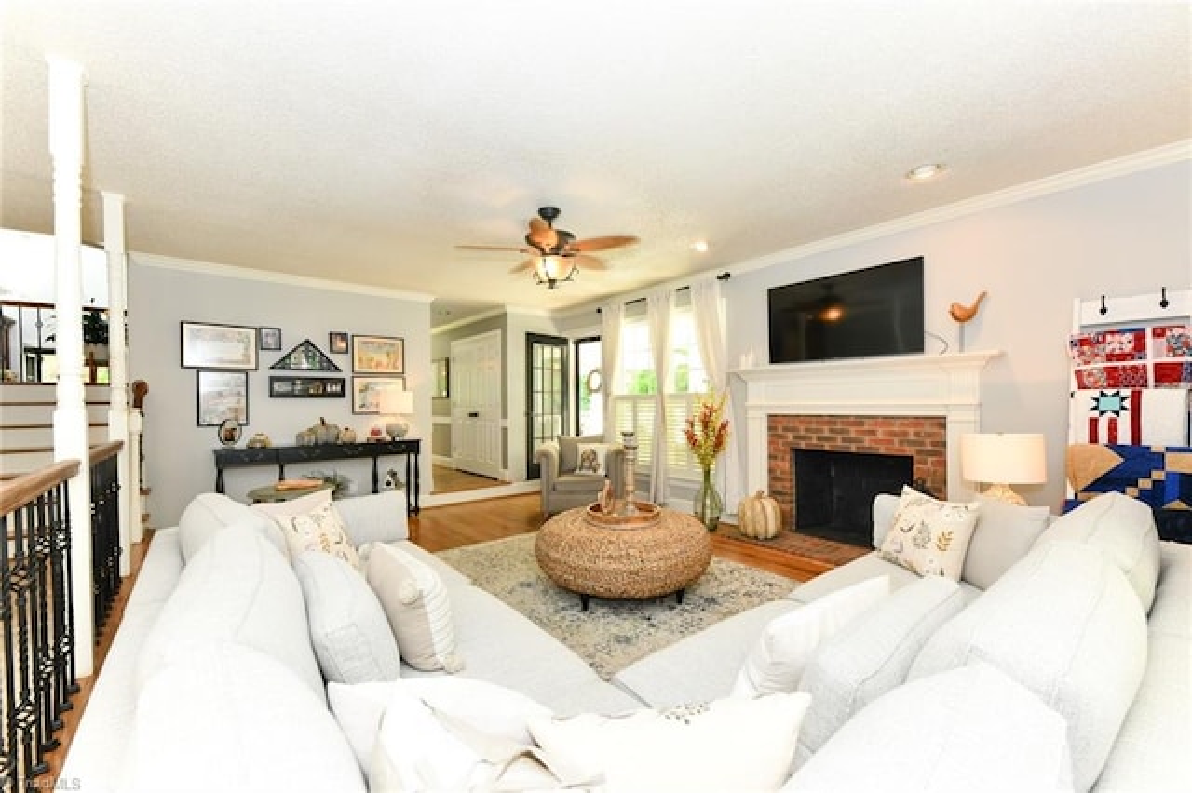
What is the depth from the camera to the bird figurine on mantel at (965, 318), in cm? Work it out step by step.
Edge pixels: (985, 291), (959, 351)
Real size parallel to the image plane ≈ 42.5 cm
Apparent size = √((985 - 959)² + (351 - 291)²) = 65 px
Focal length ≈ 490 px
Distance from the camera = focal length · real size / apparent size = 490 · 42.5 / 65 = 320.4 cm
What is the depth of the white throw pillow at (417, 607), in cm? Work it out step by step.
Edge pixels: (387, 543), (445, 672)
Real size parallel to the image plane ≈ 40.7 cm
Apparent size = √((445 - 387)² + (672 - 543)²) = 141 px
Distance from the camera = focal length · real size / apparent size = 490 · 40.7 / 141 = 141.4 cm
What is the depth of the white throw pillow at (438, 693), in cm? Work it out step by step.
Edge pixels: (340, 726), (550, 711)
Real size parallel to the image plane ≈ 35.5 cm
Apparent size = √((550 - 340)² + (726 - 711)²) = 211 px
Distance from the camera = focal length · real size / apparent size = 490 · 35.5 / 211 = 82.4 cm
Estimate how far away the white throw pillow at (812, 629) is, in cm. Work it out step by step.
Edge pixels: (874, 577), (756, 696)
Real size parallel to the image plane ≈ 36.5 cm
Apparent size = √((874 - 756)² + (696 - 577)²) = 168 px
Distance from the camera = focal length · real size / apparent size = 490 · 36.5 / 168 = 106.5 cm
